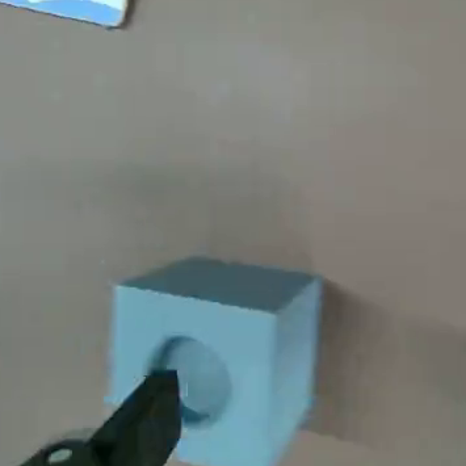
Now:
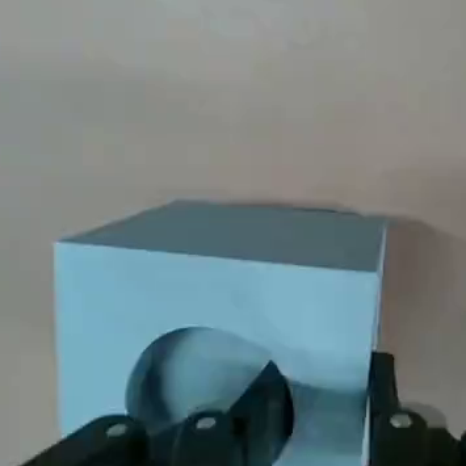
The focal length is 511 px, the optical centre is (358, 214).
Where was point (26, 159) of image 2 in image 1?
[1, 215]
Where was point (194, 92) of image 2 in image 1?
[117, 159]
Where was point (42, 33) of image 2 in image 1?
[13, 124]
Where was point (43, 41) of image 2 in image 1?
[14, 129]
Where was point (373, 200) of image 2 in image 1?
[245, 230]
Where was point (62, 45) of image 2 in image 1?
[27, 131]
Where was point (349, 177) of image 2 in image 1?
[227, 214]
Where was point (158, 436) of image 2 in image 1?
on the gripper
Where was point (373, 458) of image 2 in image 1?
on the gripper
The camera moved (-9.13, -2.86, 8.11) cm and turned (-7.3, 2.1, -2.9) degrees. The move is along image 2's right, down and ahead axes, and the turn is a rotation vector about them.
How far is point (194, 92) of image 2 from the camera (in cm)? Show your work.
In image 1: (117, 159)
Lens distortion: small
With the camera's turn undone = (117, 159) rotated by (7.3, -2.1, 2.9) degrees = (92, 77)
Shift in x = 92 − 194 = -102 px
Pixels from centre = 92 − 358 = -266 px
Depth = (focal length × move right − pixels from centre × move ahead) ÷ shift = (511 × (-9.13) − (-266) × 8.11) ÷ (-102) = (-4665.43 − (-2157.26)) ÷ (-102) = -2508.17 ÷ (-102) = 24.6 cm
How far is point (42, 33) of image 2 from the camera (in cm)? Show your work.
In image 1: (13, 124)
Lens distortion: small
With the camera's turn undone = (13, 124) rotated by (7.3, -2.1, 2.9) degrees = (-20, 32)
Shift in x = -20 − 42 = -62 px
Pixels from centre = -20 − 358 = -378 px
Depth = (focal length × move right − pixels from centre × move ahead) ÷ shift = (511 × (-9.13) − (-378) × 8.11) ÷ (-62) = (-4665.43 − (-3065.58)) ÷ (-62) = -1599.85 ÷ (-62) = 25.8 cm
